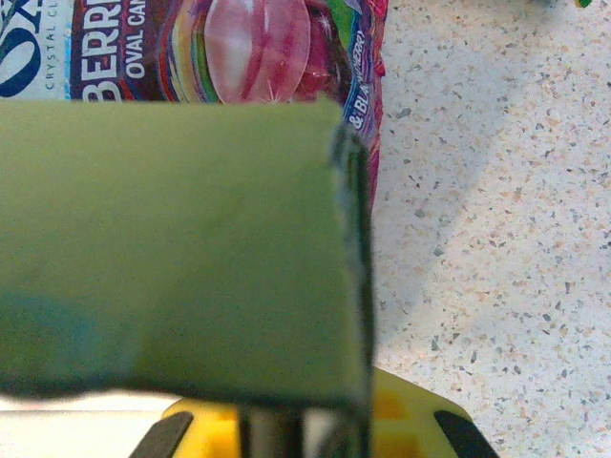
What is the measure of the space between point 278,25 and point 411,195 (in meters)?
0.08

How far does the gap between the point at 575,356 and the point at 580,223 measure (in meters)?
0.06

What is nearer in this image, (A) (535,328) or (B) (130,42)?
(B) (130,42)

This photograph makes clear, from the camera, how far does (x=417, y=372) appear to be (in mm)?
144

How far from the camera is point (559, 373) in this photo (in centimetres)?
14.6

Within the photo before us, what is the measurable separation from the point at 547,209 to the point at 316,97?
0.11 m

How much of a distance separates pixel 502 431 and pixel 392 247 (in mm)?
82

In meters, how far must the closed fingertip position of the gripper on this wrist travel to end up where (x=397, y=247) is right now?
0.07

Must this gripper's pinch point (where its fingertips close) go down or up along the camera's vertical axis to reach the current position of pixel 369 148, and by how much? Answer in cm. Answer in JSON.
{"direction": "up", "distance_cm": 6.3}

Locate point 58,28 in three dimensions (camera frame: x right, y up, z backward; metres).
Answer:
(-0.074, 0.061, -0.110)

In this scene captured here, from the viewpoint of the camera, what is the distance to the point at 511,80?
0.17m

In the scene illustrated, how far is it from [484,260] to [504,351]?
37 mm

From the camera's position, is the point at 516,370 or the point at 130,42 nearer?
the point at 130,42

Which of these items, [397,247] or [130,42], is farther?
[397,247]

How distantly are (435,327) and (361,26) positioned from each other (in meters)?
0.12

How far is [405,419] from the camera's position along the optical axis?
6.1 centimetres

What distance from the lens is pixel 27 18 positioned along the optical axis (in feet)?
0.37

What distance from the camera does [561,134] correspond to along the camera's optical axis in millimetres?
162

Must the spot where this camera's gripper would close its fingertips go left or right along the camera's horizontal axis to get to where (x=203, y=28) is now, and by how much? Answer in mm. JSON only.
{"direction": "left", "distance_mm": 32}

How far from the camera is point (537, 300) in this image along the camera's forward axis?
0.15 meters

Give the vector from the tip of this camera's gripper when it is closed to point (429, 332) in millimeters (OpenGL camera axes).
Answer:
(47, -5, -54)

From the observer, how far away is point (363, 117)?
122mm

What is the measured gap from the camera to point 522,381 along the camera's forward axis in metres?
0.14

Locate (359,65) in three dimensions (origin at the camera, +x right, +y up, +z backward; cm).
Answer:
(1.9, 6.0, -13.3)

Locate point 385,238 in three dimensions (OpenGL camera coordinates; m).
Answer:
(0.032, -0.002, -0.152)
